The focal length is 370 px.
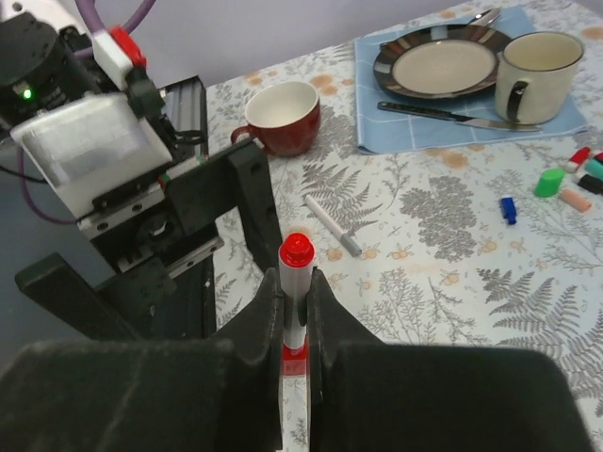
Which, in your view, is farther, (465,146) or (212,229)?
(465,146)

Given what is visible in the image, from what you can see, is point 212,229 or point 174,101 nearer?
point 212,229

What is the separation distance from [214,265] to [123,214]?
28.9 cm

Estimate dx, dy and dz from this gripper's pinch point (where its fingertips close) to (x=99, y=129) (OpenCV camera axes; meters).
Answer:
(-0.086, -0.063, 0.009)

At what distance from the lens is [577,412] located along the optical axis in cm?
3.2

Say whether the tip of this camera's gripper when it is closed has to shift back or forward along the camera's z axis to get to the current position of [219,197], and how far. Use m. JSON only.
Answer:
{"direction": "forward", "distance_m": 0.085}

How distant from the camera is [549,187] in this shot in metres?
0.417

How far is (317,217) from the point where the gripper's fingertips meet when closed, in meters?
0.346

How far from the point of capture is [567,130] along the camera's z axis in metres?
0.481

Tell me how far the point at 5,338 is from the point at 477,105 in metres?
0.743

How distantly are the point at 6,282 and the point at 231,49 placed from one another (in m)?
0.593

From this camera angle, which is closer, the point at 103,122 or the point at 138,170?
the point at 103,122

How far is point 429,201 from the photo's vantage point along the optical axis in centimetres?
46.6

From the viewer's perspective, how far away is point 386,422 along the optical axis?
3.0 cm

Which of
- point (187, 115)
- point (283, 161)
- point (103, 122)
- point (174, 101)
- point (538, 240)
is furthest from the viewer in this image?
point (174, 101)

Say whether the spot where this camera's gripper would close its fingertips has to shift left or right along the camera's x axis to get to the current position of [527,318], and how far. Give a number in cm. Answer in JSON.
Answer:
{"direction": "right", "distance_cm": 21.9}

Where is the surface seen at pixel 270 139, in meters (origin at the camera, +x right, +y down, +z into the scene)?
(-0.044, -0.129, 0.529)

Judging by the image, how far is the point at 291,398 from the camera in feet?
1.183

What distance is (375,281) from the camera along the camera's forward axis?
1.366 feet

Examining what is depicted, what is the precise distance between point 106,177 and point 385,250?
32.6 cm

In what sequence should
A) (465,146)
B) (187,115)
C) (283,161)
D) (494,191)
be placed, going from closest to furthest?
(494,191)
(465,146)
(283,161)
(187,115)

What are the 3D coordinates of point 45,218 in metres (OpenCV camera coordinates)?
(-0.429, -0.019, 0.613)

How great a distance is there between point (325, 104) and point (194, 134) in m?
0.239

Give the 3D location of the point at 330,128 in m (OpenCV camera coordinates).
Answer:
(0.046, -0.165, 0.600)

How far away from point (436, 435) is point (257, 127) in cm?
51.4

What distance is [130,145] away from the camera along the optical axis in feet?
0.565

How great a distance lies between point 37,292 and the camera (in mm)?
171
